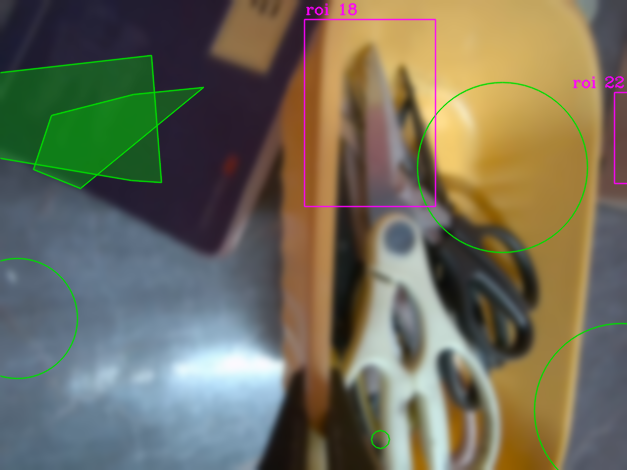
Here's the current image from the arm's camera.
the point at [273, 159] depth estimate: 16.2 centimeters.
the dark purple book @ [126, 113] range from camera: 13.5 centimeters.
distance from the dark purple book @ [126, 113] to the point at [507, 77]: 20.3 centimeters.
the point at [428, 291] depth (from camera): 11.5 centimeters.
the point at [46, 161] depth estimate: 12.9 centimeters.
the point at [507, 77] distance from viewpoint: 14.1 centimeters.
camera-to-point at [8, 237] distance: 13.3 centimeters.
